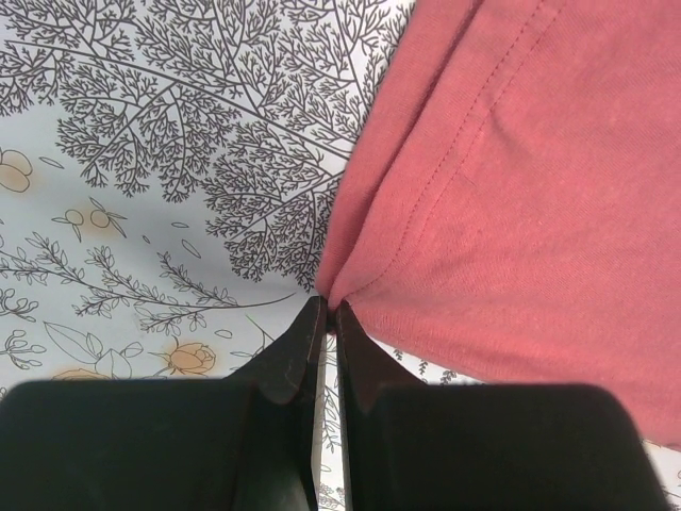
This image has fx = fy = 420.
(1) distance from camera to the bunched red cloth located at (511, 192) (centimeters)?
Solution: Estimated at 13.3 centimeters.
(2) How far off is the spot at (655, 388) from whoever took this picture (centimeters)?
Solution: 17.3 centimeters.
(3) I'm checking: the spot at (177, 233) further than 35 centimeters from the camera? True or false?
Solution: false
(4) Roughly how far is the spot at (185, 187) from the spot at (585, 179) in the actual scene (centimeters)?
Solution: Roughly 13.0 centimeters.
